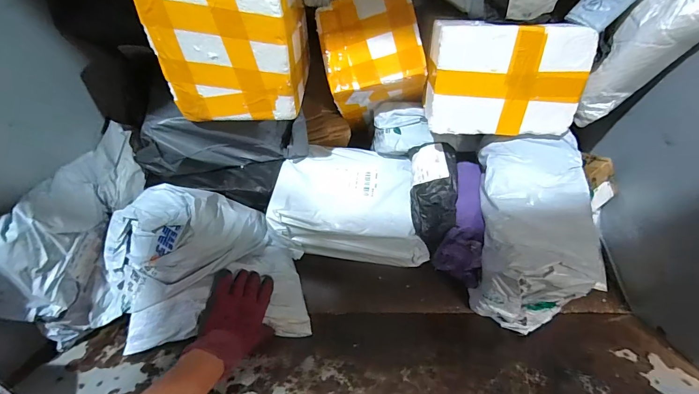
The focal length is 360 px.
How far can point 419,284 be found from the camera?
26.68 inches

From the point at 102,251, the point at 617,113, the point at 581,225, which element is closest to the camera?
the point at 581,225

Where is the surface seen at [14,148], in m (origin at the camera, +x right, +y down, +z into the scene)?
(-0.452, -0.065, 0.482)

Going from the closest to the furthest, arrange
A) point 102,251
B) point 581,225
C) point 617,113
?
1. point 581,225
2. point 102,251
3. point 617,113

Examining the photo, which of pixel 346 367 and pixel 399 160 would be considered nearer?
pixel 346 367

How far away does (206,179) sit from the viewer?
0.703m

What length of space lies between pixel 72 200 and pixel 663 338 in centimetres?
95.1

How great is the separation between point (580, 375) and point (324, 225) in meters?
0.444

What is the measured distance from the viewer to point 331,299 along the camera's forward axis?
668 mm

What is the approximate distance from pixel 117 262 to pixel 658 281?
887 millimetres

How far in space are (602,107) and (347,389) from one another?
23.96 inches

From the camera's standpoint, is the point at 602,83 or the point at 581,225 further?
the point at 602,83

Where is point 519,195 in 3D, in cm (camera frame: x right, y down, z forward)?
(25.5, -0.2, 53.7)

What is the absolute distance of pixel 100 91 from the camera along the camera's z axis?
0.691 metres

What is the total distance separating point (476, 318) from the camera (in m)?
0.628

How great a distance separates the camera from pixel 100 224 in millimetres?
572

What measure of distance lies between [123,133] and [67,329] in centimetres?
35.1

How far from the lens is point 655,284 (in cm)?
61.1

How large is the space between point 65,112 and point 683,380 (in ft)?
3.294

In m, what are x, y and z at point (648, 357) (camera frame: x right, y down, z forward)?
(0.457, 0.246, 0.548)

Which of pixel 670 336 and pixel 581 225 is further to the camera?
pixel 670 336

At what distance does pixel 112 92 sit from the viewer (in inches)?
27.89

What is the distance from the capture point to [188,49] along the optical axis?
511 mm
